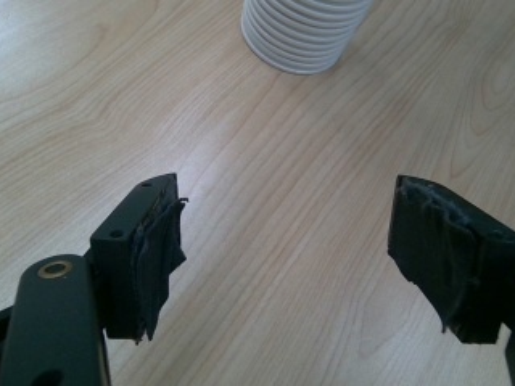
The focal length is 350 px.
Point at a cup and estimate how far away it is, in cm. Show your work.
Position in the image: (296, 31)
Opposite edges: (243, 36), (351, 36)
Apparent size = 351 - 243 = 108 px
True size ≈ 6.7 cm
Depth = focal length × true size / apparent size = 350 × 6.7 / 108 = 21.7 cm
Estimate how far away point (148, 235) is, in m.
0.077
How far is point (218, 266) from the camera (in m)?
0.164
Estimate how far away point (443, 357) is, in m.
0.169
